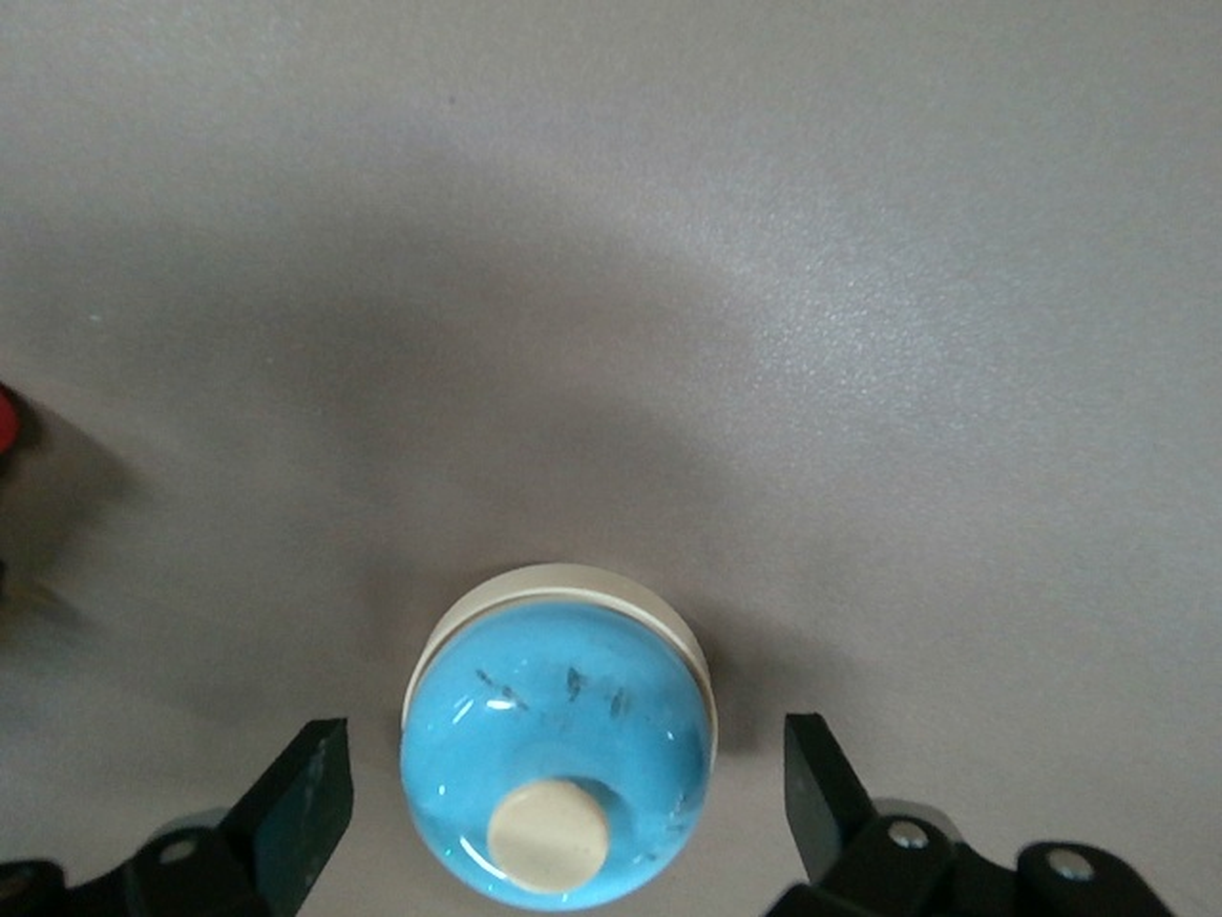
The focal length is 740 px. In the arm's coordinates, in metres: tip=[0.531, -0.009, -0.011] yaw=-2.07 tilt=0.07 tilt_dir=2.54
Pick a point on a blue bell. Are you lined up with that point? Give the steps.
Blue bell: at (558, 765)
Going straight down, the gripper lands at: (566, 730)
Offset right in the picture ≈ 0.002 m
Offset up in the picture ≈ 0.018 m, after correcting for the viewing angle (in raw pixels, the point is below the landing spot)
Picture right, in the arm's axes = (cos(yaw), sin(yaw)) = (cos(-2.07), sin(-2.07)) = (-0.479, -0.878)
Picture up, in the arm's axes = (-sin(yaw), cos(yaw)) = (0.878, -0.479)
Move = offset right × picture right + offset up × picture up = 0.002 × (-0.479, -0.878) + 0.018 × (0.878, -0.479) = (0.015, -0.010) m
Goal = tip + move = (0.531, -0.009) + (0.015, -0.010) = (0.546, -0.019) m
Length of the move = √(0.015² + (-0.010)²) = 0.018 m
Lined up (within 0.02 m)? 0.018 < 0.02, so yes
